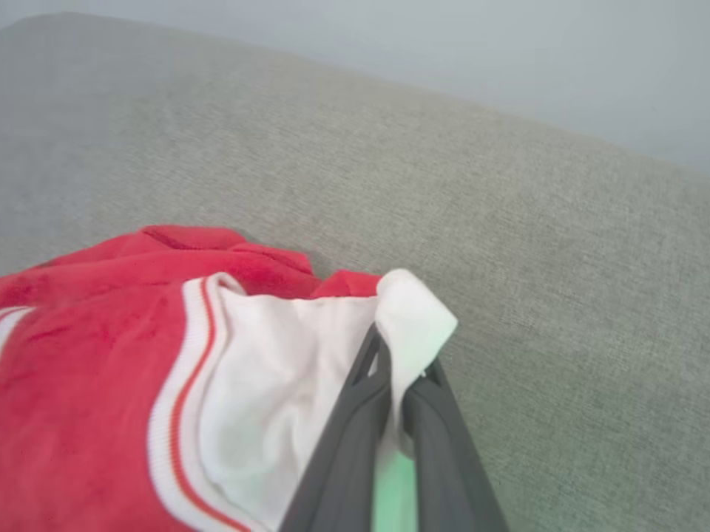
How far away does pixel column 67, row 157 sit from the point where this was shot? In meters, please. 0.273 m
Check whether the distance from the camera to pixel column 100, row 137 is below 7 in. nope
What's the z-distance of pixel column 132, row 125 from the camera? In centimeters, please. 27.5 cm
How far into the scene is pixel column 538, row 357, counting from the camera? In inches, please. 6.0 in
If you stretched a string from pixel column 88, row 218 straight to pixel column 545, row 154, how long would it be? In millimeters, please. 279 mm
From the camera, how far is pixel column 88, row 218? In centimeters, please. 23.8 cm
